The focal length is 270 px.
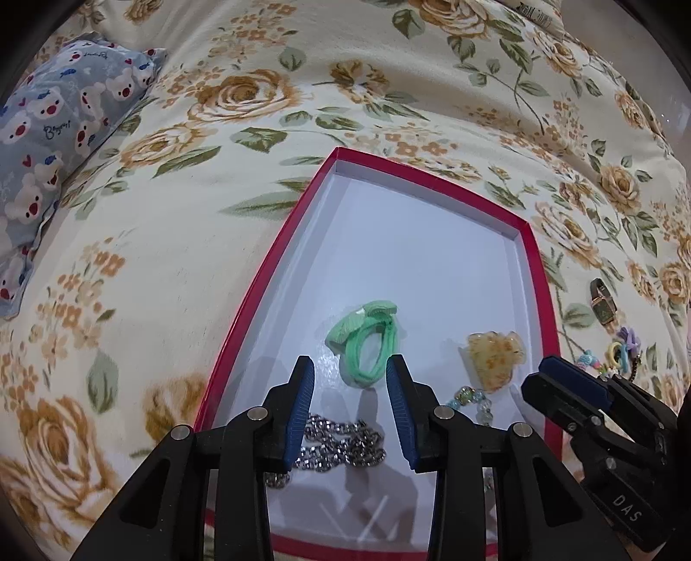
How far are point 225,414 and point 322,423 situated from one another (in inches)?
2.12

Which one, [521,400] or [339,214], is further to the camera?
[339,214]

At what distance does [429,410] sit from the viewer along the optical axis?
0.267 feet

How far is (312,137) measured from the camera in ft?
1.000

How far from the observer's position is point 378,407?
144mm

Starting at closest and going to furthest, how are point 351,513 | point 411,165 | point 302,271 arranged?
1. point 351,513
2. point 302,271
3. point 411,165

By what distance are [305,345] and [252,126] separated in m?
0.331

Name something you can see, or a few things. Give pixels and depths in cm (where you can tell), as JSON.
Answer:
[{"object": "blue bear-print pillow", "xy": [52, 130]}, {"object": "green hair tie", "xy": [367, 341]}, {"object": "square-faced watch", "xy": [603, 300]}, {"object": "silver chain", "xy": [341, 445]}, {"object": "red-rimmed box", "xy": [259, 276], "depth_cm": 14.2}]

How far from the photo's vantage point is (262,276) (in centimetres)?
14.6

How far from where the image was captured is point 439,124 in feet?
1.189

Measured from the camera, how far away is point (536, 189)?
324 millimetres

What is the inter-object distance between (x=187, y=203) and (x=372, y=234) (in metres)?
0.186

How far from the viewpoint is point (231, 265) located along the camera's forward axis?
6.97 inches

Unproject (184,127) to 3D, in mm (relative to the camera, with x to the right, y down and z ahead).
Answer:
(-260, -263, 294)

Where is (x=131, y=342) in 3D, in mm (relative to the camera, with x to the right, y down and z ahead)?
(-162, 35, 145)

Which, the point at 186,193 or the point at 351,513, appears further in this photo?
the point at 186,193

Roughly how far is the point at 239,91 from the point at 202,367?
428 millimetres

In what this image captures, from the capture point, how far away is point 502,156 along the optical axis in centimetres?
34.7
